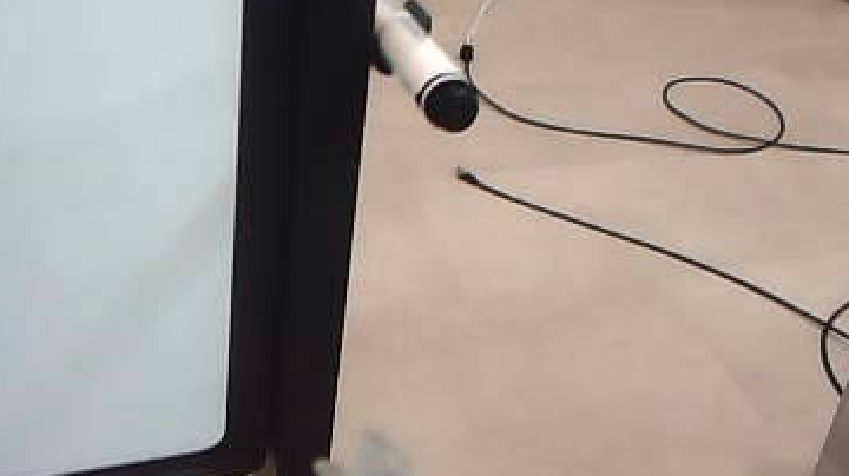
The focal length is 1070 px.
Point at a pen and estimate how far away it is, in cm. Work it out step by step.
Location: (428, 67)
Edges: (392, 76), (439, 45)
Apparent span = sqrt((439 - 392)^2 + (76 - 45)^2) = 56 px
Actual span ≈ 1.6 cm
Depth = focal length * actual span / apparent span = 1070 * 1.6 / 56 = 30.6 cm
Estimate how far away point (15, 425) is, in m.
0.358
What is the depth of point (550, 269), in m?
1.587
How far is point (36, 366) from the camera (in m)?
0.349
